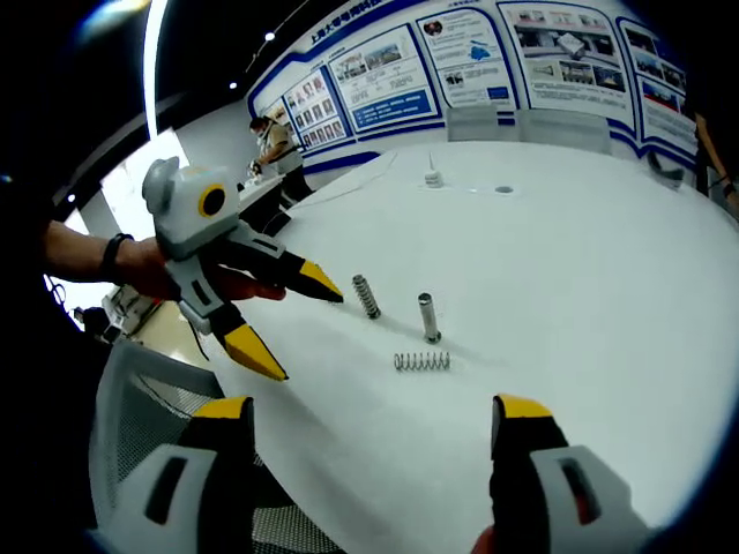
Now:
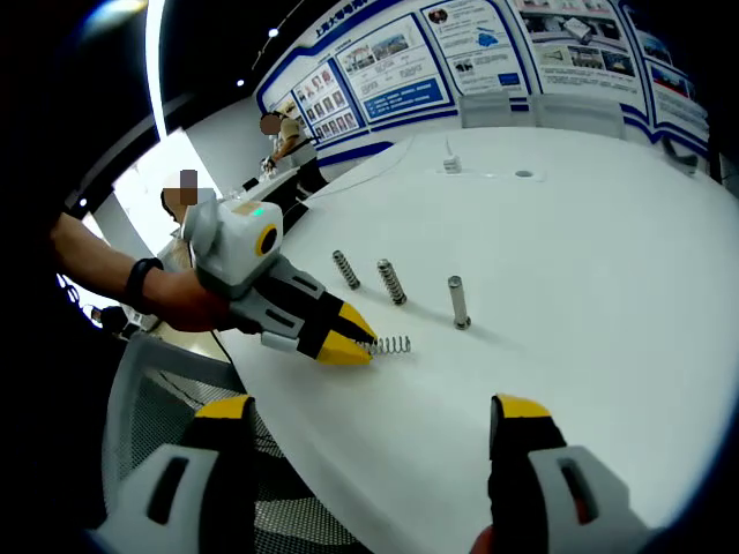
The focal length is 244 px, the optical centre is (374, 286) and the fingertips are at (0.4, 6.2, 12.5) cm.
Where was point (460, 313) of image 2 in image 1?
[430, 328]
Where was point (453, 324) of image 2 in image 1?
[423, 339]
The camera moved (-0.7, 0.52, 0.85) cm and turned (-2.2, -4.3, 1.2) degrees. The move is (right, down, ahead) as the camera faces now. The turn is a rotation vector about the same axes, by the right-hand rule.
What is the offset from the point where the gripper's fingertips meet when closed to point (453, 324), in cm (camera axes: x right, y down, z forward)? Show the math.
In image 1: (423, 339)
Lens distortion: small
Corrected for the turn = (423, 339) rotated by (2.2, 4.3, -1.2) degrees = (443, 329)
Shift in x = 443 − 453 = -10 px
Pixels from centre = 443 − 374 = 69 px
Depth = (focal length × move right − pixels from centre × move ahead) / shift = (244 × (-0.7) − 69 × 0.85) / (-10) = (-170.8 − 58.65) / (-10) = -229.45 / (-10) = 22.9 cm
Right of the camera ≈ 7.8 cm
Down from the camera ≈ 3.8 cm
Offset = (right, down, depth) − fingertips = (7.8, 3.8, 22.9) − (0.4, 6.2, 12.5) = (7.4, -2.4, 10.4) cm
Would the fingertips close on that exact spot? no
